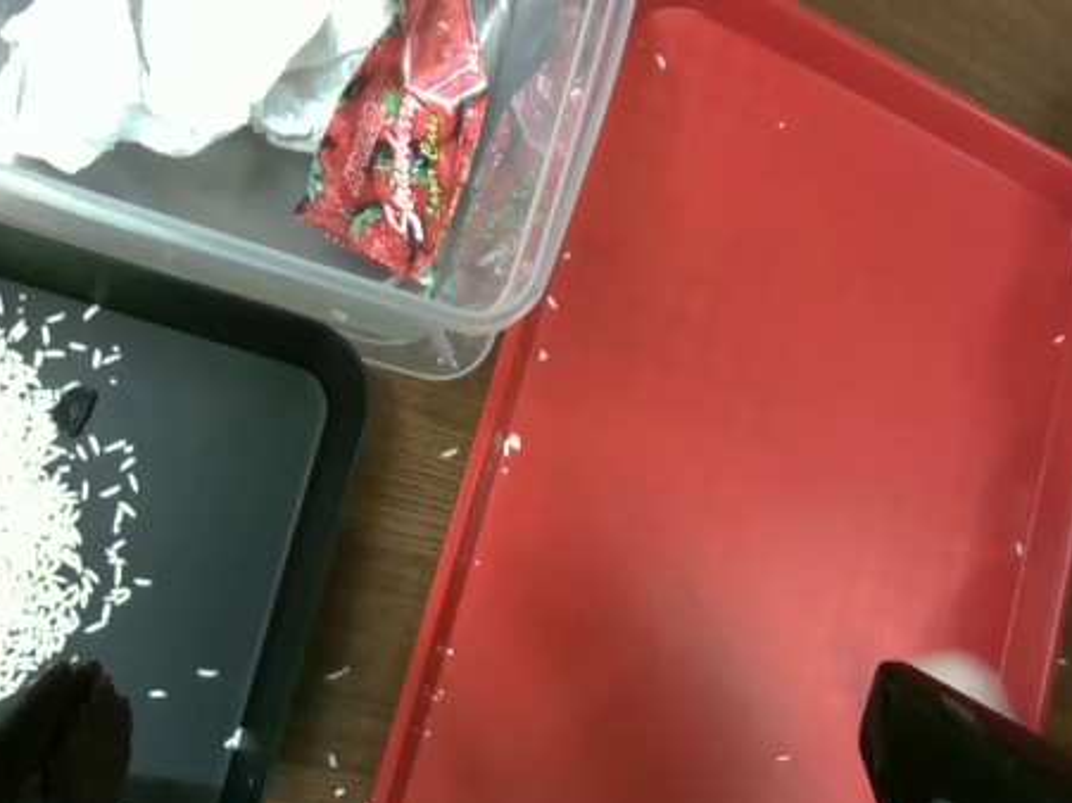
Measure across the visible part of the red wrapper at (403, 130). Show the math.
Physical size ≈ 4.9 cm
Opposite edges: (338, 107), (470, 154)
Apparent size = √((470 − 338)² + (154 − 107)²) = 140 px
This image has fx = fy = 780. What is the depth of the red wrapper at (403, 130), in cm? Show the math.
Depth = focal length × physical size / apparent size = 780 × 4.9 / 140 = 27.3 cm
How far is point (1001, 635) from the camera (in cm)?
36.6
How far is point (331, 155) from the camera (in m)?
0.253
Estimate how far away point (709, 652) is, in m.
0.318
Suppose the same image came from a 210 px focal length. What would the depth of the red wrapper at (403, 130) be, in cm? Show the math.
Depth = focal length × physical size / apparent size = 210 × 4.9 / 140 = 7.3 cm
